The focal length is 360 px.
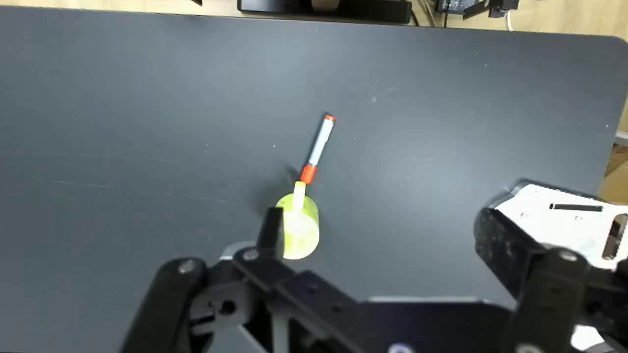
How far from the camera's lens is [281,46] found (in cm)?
59.7

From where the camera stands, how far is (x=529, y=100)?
2.034 feet

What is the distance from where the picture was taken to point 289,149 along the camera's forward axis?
647 millimetres

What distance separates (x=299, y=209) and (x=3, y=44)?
0.56 meters

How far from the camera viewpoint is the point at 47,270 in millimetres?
722

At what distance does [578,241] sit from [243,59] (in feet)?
2.27

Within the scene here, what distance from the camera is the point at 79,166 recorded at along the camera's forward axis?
2.160ft

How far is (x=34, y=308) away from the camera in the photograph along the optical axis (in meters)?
0.75

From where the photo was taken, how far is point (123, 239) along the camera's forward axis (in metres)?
0.70

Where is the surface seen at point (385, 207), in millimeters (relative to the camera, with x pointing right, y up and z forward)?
(131, -55, 679)

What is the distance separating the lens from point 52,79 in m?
0.61

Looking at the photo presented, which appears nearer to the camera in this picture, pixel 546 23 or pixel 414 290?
pixel 414 290

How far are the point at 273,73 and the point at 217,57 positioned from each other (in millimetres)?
95

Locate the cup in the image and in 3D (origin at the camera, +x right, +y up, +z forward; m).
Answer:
[301, 233], at (-0.023, -0.092, 0.596)

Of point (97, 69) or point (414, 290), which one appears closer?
point (97, 69)

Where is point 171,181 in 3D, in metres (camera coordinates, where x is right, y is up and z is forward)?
(-0.266, -0.005, 0.665)

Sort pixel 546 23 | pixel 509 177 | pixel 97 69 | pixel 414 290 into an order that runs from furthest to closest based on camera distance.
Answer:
pixel 546 23 → pixel 414 290 → pixel 509 177 → pixel 97 69

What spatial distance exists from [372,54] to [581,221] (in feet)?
1.61
